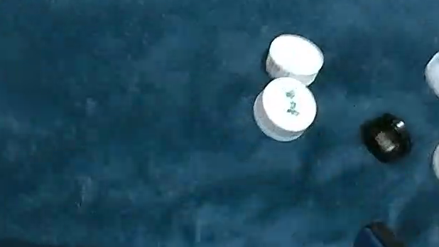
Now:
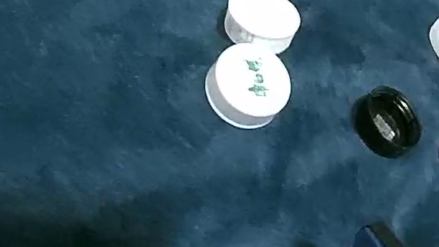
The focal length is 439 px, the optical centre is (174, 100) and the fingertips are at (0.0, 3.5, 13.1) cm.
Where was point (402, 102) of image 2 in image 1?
[399, 124]
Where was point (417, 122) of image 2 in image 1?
[410, 138]
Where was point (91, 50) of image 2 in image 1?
[168, 81]
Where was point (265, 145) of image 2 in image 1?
[296, 153]
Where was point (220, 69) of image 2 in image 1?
[265, 97]
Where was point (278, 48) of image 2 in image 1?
[306, 81]
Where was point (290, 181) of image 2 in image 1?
[313, 180]
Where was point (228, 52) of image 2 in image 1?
[271, 84]
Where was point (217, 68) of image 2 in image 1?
[263, 96]
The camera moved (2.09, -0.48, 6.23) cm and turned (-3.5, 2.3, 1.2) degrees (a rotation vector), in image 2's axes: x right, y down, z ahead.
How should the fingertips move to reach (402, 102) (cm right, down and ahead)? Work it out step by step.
In image 1: (399, 124)
Lens distortion: too large to triangulate
Depth by eye ≈ 18.5 cm
Right of the camera ≈ 10.6 cm
Down from the camera ≈ 0.1 cm
Offset = (right, down, depth) - fingertips = (10.6, 0.1, 18.5) - (0.0, 3.5, 13.1) = (10.6, -3.4, 5.4) cm
Between the fingers? no
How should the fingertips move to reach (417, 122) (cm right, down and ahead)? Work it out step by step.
In image 1: (410, 138)
Lens distortion: too large to triangulate
Depth by eye ≈ 18.2 cm
Right of the camera ≈ 11.3 cm
Down from the camera ≈ 1.0 cm
Offset = (right, down, depth) - fingertips = (11.3, 1.0, 18.2) - (0.0, 3.5, 13.1) = (11.3, -2.5, 5.1) cm
Between the fingers? no
